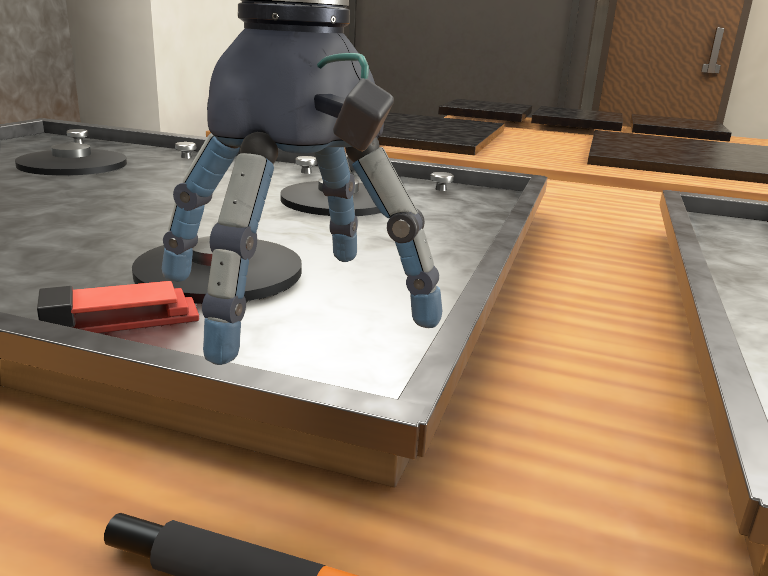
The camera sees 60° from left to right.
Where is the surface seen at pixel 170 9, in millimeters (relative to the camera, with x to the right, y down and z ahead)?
(-984, -1284, 3036)

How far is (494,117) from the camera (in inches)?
137.17

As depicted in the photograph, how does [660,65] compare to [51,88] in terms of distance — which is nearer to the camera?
[51,88]

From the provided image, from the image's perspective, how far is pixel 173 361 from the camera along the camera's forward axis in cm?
53.5

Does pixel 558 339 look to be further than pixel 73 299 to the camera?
Yes

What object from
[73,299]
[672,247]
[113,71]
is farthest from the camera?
[113,71]

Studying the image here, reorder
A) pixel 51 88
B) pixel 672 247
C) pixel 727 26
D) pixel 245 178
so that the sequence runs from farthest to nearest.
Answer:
pixel 727 26, pixel 51 88, pixel 672 247, pixel 245 178

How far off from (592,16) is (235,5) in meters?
2.019

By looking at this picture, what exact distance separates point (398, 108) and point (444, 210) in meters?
3.381

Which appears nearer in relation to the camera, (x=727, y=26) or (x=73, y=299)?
(x=73, y=299)

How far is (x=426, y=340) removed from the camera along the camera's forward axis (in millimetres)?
661

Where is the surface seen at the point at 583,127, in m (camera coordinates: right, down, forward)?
(1.019, -0.820, 3.362)

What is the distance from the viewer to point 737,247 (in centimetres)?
101.3

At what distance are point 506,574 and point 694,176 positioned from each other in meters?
2.168

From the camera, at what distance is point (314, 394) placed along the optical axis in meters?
0.499

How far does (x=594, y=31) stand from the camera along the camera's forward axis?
433.5 cm

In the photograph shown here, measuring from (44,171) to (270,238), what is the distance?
1.827 ft

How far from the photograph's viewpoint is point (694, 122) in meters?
3.452

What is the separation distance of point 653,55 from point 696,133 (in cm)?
121.0

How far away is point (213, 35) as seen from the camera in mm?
3393

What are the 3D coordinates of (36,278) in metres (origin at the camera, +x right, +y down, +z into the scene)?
(-0.400, -0.011, 0.758)

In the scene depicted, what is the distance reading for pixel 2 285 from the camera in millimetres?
734

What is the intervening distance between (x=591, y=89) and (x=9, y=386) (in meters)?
4.457
